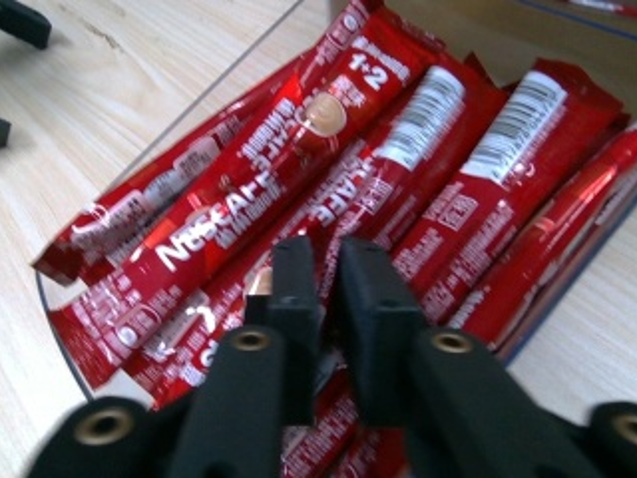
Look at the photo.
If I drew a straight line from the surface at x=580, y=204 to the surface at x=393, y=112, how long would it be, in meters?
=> 0.058 meters or so.
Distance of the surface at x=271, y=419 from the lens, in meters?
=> Its depth is about 0.052 meters.
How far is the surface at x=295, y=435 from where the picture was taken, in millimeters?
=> Estimated at 104 millimeters.
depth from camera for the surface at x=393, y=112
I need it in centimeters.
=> Close to 13.7 centimeters.
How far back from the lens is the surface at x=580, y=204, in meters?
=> Depth: 0.106 meters.
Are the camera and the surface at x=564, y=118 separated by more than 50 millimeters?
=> Yes
